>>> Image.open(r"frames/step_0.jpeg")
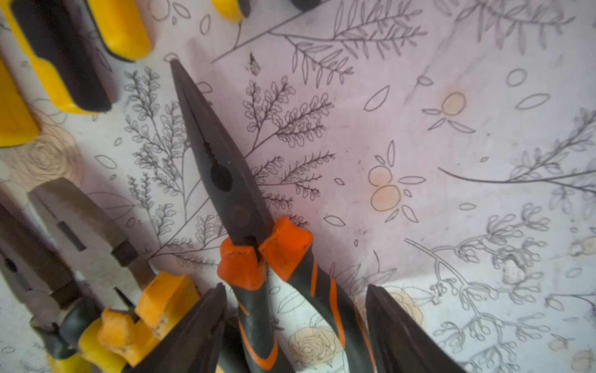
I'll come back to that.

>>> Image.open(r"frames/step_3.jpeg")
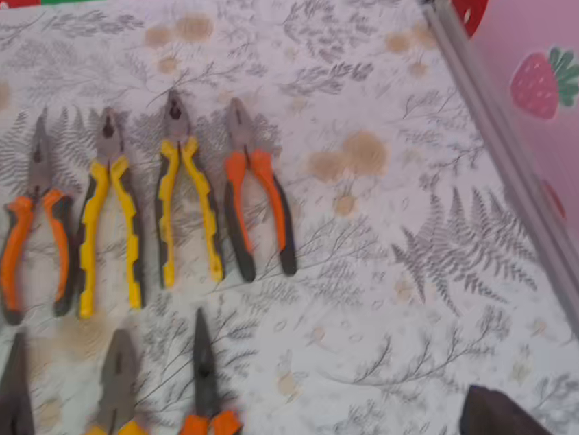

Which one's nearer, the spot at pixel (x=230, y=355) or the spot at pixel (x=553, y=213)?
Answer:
the spot at pixel (x=230, y=355)
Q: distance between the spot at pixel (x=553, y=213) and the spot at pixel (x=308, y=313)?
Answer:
roughly 10 in
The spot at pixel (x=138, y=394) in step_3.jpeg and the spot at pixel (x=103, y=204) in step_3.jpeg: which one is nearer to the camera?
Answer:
the spot at pixel (x=138, y=394) in step_3.jpeg
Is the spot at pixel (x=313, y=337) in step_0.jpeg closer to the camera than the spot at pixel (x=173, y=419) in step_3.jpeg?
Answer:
yes
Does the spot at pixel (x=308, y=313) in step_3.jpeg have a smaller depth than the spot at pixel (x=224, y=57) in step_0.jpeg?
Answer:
no
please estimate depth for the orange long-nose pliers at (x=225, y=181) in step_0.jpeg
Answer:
roughly 3 in
